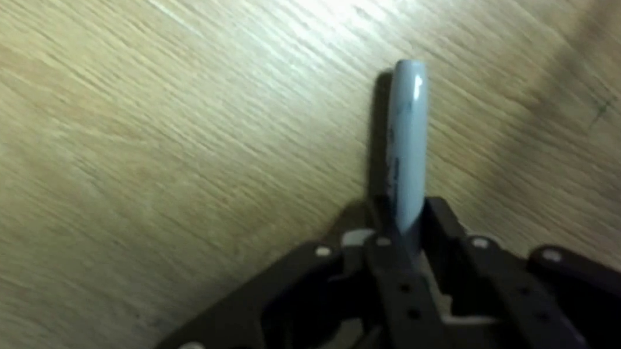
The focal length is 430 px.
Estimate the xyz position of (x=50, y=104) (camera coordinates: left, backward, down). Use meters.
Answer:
(0.094, -0.158, -0.025)

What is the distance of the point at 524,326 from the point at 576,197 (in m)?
0.17

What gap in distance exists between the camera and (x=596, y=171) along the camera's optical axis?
217 millimetres

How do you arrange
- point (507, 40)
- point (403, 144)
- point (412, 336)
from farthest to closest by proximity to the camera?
point (507, 40), point (403, 144), point (412, 336)

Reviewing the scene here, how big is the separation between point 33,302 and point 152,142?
7.7cm

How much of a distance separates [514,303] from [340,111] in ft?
0.36

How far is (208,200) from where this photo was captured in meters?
0.17

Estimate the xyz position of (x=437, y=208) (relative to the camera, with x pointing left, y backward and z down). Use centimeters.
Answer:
(-4.7, -15.4, 1.2)

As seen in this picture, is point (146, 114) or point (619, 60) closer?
point (146, 114)

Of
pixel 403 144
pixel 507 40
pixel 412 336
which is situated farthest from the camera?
pixel 507 40

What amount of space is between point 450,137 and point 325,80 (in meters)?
0.07

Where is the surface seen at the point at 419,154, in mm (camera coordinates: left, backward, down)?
(-41, -160, -8)

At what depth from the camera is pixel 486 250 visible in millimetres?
122

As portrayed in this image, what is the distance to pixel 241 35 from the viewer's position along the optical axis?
169 millimetres

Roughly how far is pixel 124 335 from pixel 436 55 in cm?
17.7

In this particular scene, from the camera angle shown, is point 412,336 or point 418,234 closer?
point 412,336

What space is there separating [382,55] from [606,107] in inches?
4.88

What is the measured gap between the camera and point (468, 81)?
0.645ft

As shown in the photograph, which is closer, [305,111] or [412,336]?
[412,336]

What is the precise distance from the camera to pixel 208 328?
9.0cm

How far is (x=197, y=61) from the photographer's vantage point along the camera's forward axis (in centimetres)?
16.7

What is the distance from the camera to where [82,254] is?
0.17 meters

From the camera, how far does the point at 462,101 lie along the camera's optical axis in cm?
19.7
